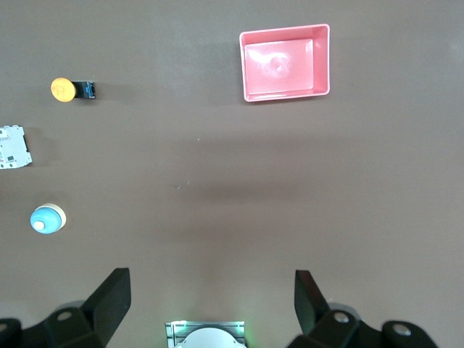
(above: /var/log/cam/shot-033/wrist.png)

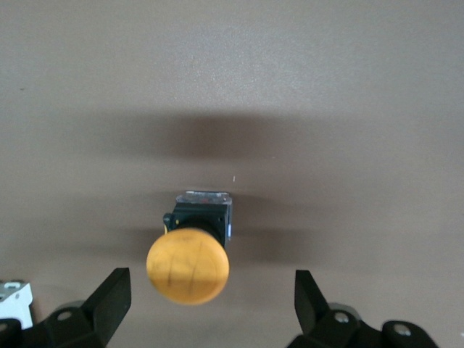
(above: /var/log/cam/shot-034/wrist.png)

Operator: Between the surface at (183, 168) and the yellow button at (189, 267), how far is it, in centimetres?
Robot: about 8.4 centimeters
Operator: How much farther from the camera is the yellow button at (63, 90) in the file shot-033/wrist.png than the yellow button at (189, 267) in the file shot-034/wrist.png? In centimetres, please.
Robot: 33.8 centimeters
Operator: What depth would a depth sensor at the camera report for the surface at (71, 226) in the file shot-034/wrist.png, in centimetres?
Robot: about 20.3 centimeters
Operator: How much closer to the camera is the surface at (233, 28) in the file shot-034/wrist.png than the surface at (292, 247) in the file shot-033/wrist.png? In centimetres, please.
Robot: 46.1 centimeters
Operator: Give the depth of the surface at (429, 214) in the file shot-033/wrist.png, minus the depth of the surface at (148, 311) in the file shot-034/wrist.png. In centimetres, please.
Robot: 38.9 centimeters
